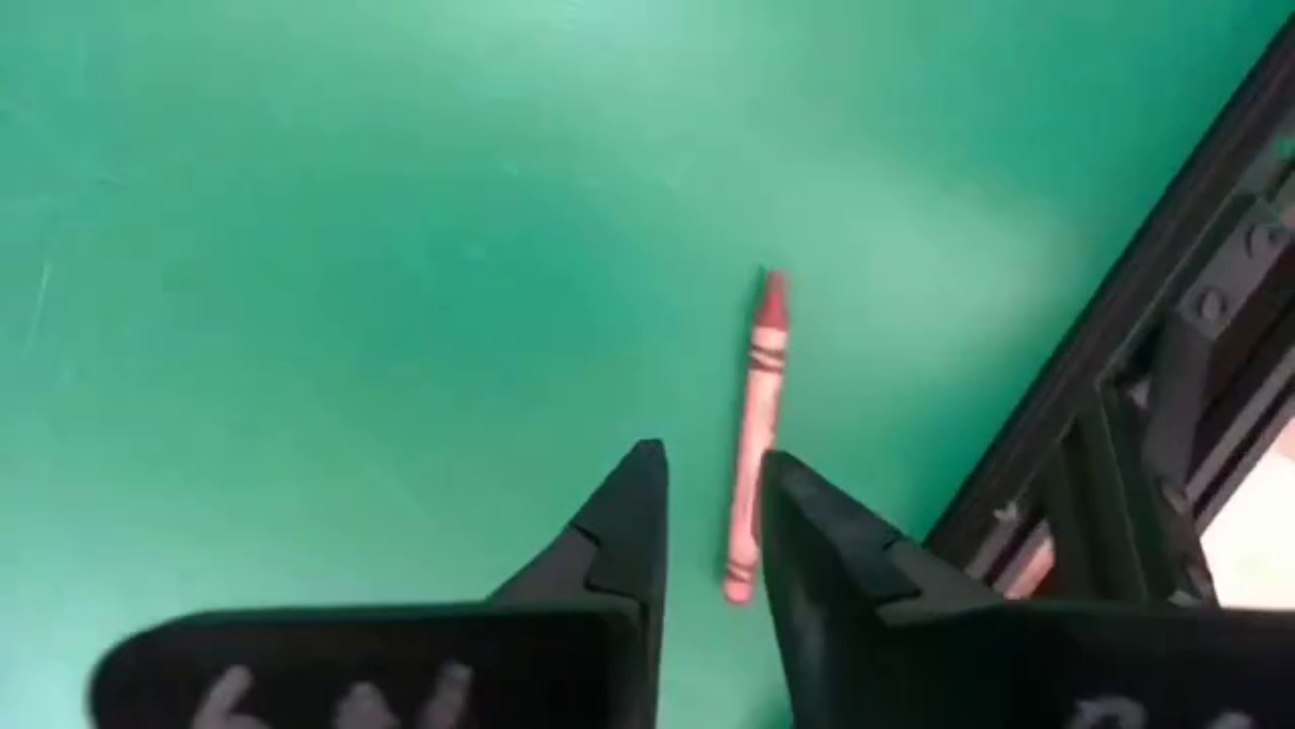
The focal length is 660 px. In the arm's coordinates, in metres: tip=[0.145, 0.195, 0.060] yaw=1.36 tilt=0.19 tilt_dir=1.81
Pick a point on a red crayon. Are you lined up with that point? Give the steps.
Red crayon: pixel (771, 327)
Spot straight below the gripper: (662, 398)
Error right in the picture ≈ 0.024 m
Error up in the picture ≈ 0.015 m
Picture right, in the arm's axes = (cos(yaw), sin(yaw)) = (cos(1.36), sin(1.36)) = (0.209, 0.978)
Picture up, in the arm's axes = (-sin(yaw), cos(yaw)) = (-0.978, 0.209)
Move = error right × picture right + error up × picture up = 0.024 × (0.209, 0.978) + 0.015 × (-0.978, 0.209) = (-0.010, 0.027) m
Target = tip + move = (0.145, 0.195) + (-0.010, 0.027) = (0.135, 0.222) m
Length of the move = √((-0.010)² + 0.027²) = 0.029 m
Lined up (within 0.02 m)? 0.029 ≥ 0.02, so no
